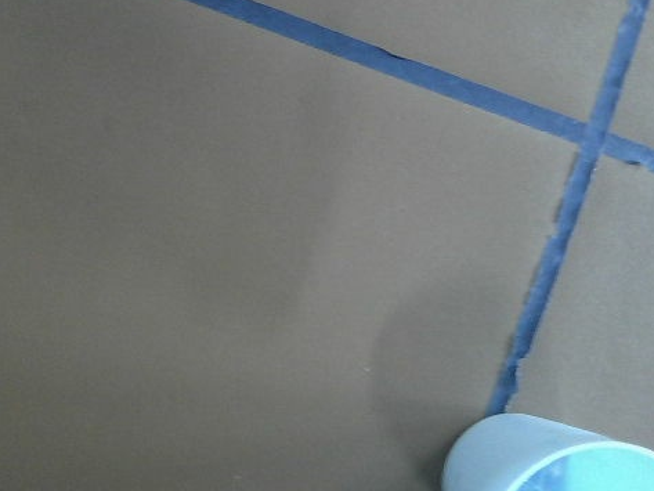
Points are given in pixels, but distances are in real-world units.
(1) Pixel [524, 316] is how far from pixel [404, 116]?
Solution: Around 0.098 m, point to point.
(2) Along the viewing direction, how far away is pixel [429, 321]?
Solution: Roughly 0.267 m from the viewpoint.
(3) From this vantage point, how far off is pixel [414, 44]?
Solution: Looks like 0.269 m.
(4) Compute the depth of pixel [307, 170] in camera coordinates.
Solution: Approximately 0.266 m.
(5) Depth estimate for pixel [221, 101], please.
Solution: It's 0.265 m away.
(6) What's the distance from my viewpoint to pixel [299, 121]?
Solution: 0.266 m from the camera.
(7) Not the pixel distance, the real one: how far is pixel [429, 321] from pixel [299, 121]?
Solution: It's about 0.099 m.
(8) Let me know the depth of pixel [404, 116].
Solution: Somewhere near 0.269 m.
